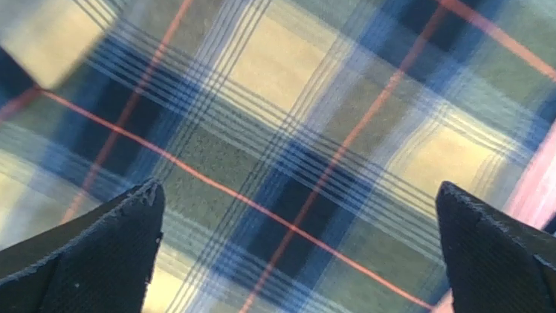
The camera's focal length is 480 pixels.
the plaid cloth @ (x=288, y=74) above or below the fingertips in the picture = above
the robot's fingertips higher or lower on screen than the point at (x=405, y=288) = higher
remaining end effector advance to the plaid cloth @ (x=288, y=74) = 0.09 meters
